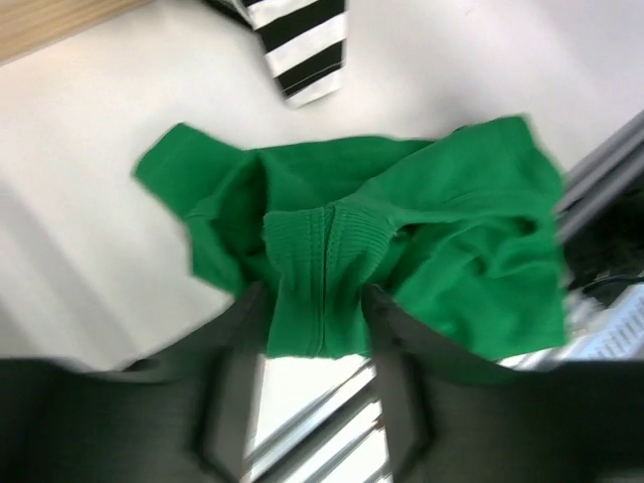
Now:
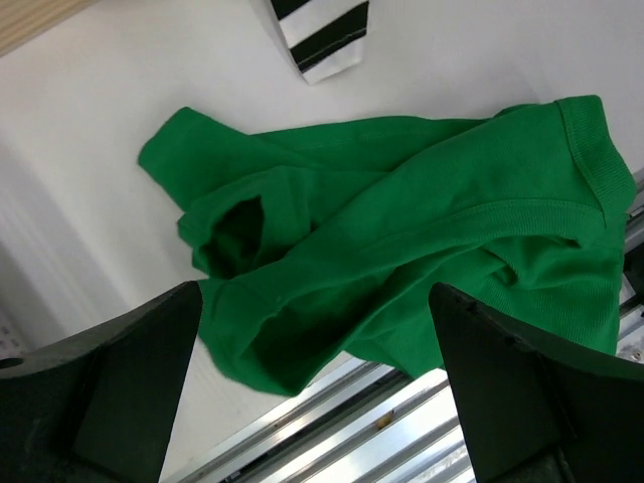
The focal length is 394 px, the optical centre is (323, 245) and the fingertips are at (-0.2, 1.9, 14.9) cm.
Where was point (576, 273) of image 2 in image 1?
[527, 261]
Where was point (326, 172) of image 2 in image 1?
[318, 182]
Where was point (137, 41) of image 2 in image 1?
[130, 65]
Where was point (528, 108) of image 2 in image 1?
[475, 125]
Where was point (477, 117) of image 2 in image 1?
[433, 137]
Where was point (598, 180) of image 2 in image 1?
[537, 177]
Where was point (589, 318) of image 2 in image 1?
[542, 300]
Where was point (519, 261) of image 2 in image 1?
[486, 251]
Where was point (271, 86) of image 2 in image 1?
[258, 109]
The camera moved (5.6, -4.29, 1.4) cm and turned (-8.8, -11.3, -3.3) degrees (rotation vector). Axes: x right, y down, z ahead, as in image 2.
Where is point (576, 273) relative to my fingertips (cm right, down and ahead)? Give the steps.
Match in image 1: (527, 261)
Lens distortion: small
With the camera's turn undone = (527, 261) rotated by (8.8, 11.3, 3.3) degrees = (640, 214)
Parallax in x = 640 - 576 = 64 px
Pixels from centre = 640 - 323 = 317 px
Depth = (focal length × move right - pixels from centre × move ahead) / parallax = (394 × 5.6 - 317 × 1.4) / 64 = (2206.4 - 443.8) / 64 = 1762.6 / 64 = 27.5 cm
Right of the camera ≈ 17.9 cm
Down from the camera ≈ 2.0 cm
From the fingertips = (right, down, depth) - fingertips = (17.9, 2.0, 27.5) - (-0.2, 1.9, 14.9) = (18.1, 0.1, 12.6) cm
Would the fingertips close on that exact spot? no
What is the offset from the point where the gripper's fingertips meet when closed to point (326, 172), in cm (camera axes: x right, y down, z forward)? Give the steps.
Match in image 1: (318, 182)
Lens distortion: small
With the camera's turn undone = (318, 182) rotated by (8.8, 11.3, 3.3) degrees = (404, 118)
Parallax in x = 404 - 326 = 78 px
Pixels from centre = 404 - 323 = 81 px
Depth = (focal length × move right - pixels from centre × move ahead) / parallax = (394 × 5.6 - 81 × 1.4) / 78 = (2206.4 - 113.4) / 78 = 2093 / 78 = 26.8 cm
Right of the camera = (x - centre x) × depth / focal length = (326 - 323) × 26.8 / 394 = 0.2 cm
Down from the camera = (y - centre y) × depth / focal length = (172 - 245) × 26.8 / 394 = -5.0 cm
From the fingertips = (right, down, depth) - fingertips = (0.2, -5.0, 26.8) - (-0.2, 1.9, 14.9) = (0.4, -6.9, 11.9) cm
Would the fingertips close on that exact spot? no
